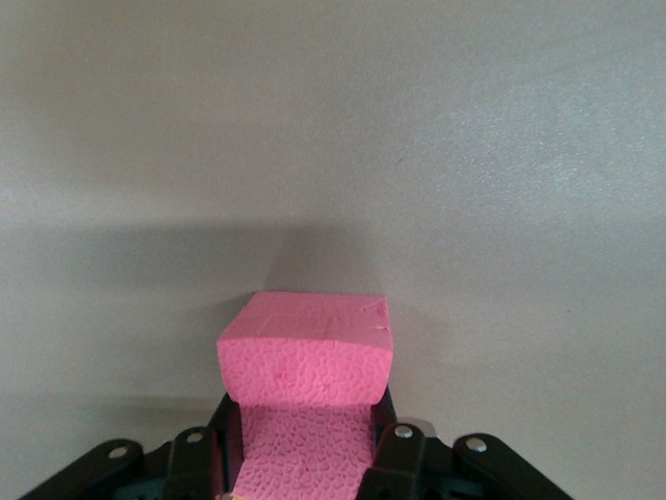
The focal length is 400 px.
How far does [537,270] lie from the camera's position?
0.590 ft

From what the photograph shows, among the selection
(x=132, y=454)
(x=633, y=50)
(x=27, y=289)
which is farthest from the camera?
(x=27, y=289)

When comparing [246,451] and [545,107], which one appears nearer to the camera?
[246,451]

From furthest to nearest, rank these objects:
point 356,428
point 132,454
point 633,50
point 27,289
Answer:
point 27,289
point 633,50
point 356,428
point 132,454

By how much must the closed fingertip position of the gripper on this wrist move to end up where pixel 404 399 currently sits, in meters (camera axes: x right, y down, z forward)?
(0.044, 0.011, 0.029)

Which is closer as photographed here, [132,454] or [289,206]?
[132,454]

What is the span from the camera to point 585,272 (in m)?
0.178

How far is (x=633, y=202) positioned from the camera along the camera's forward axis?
172 millimetres

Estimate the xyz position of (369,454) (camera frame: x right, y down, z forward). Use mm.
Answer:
(11, 65, 128)

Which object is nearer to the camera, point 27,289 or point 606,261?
point 606,261

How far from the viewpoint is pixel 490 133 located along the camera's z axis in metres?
0.174

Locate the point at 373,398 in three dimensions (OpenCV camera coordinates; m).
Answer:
(0.013, 0.049, 0.134)

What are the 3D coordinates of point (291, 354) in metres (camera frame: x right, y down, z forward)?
(-0.014, 0.032, 0.127)

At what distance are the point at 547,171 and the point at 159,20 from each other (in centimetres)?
18.5

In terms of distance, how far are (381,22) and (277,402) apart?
158 millimetres

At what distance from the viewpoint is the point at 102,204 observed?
0.193m

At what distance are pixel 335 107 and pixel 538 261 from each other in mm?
113

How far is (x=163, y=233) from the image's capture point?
0.628ft

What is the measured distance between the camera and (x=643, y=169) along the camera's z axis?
17.0 centimetres

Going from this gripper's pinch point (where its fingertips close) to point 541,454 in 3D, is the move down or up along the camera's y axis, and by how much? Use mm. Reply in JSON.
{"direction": "down", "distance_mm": 37}

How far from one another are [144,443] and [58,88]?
7.11 inches

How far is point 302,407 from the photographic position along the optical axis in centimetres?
13.0

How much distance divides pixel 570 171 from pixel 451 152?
5.2 cm

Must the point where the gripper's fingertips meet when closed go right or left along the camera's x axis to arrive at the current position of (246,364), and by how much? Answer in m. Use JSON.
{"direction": "left", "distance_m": 0.018}

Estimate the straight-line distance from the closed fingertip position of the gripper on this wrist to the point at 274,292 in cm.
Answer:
5.0

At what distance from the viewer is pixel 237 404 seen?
0.447ft

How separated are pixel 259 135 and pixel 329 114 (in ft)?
0.108
